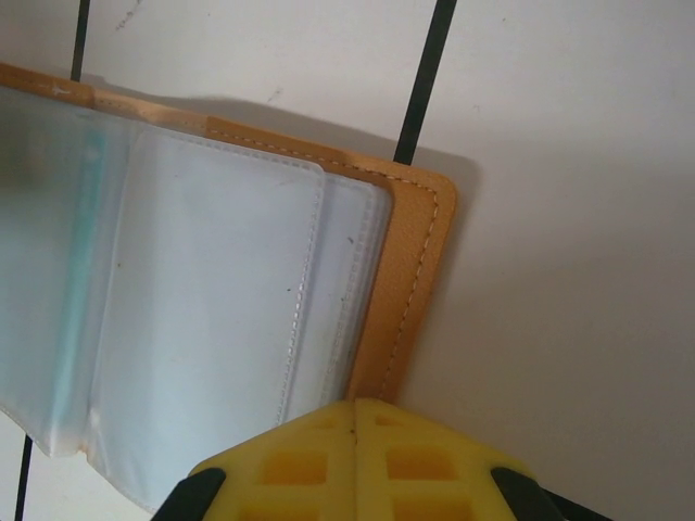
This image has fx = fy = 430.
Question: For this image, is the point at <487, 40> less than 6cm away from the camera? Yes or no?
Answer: no

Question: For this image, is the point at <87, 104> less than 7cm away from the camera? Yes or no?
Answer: no

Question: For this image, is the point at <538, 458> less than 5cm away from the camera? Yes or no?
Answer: no

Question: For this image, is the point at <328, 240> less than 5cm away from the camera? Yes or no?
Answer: no

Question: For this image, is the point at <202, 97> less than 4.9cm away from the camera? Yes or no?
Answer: no

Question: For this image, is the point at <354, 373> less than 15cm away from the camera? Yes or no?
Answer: yes

